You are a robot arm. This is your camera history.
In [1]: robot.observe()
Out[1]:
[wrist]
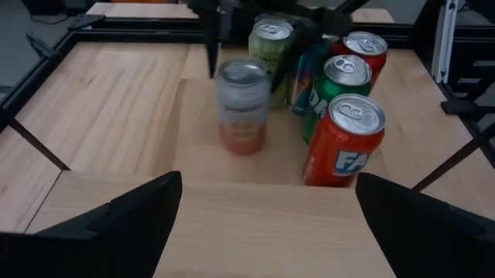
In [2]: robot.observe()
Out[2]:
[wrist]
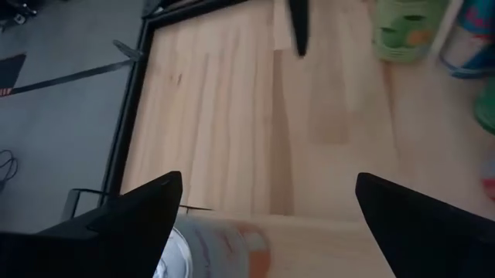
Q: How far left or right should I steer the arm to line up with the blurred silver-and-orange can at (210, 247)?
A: Left by 4 cm
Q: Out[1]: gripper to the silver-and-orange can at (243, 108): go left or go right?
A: Left
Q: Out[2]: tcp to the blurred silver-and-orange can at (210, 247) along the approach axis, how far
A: 3 cm
